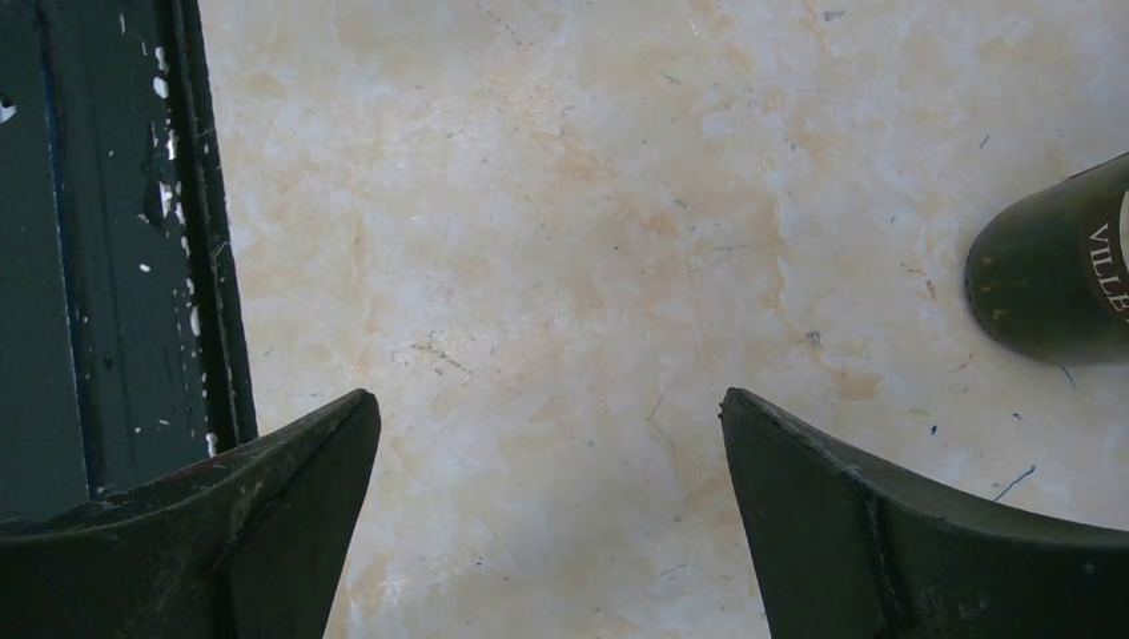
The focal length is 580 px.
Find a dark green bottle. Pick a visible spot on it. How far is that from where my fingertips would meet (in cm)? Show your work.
Where the fingertips would meet: at (549, 403), depth ≈ 14.9 cm
Dark green bottle: at (1044, 269), depth ≈ 20.1 cm
Forward = object depth − fingertip depth = 20.1 − 14.9 = 5.2 cm
Right of the fingertips ≈ 17.3 cm
Down from the fingertips ≈ -4.0 cm
Straight-line distance = √(forward² + right² + down²) = √(5.2² + 17.3² + (-4.0)²) = 18.5 cm
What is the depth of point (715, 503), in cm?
25.5
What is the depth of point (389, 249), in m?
0.279
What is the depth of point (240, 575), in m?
0.084
